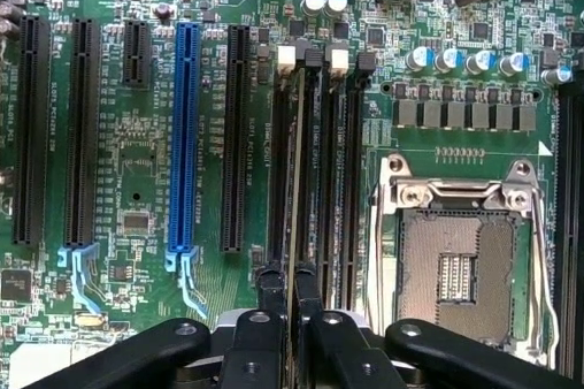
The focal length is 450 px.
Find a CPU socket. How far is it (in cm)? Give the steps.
Location: (458, 266)
Endpoints: (368, 249), (547, 263)
Size in pixels = sqrt((547 - 368)^2 + (263 - 249)^2) = 180 px
Physical size ≈ 7.8 cm
Distance = focal length * physical size / size in pixels = 450 * 7.8 / 180 = 19.5 cm
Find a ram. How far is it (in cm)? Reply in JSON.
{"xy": [293, 184], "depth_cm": 18.4}
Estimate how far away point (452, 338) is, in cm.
10.1
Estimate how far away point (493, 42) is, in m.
0.193
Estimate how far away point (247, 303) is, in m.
0.188
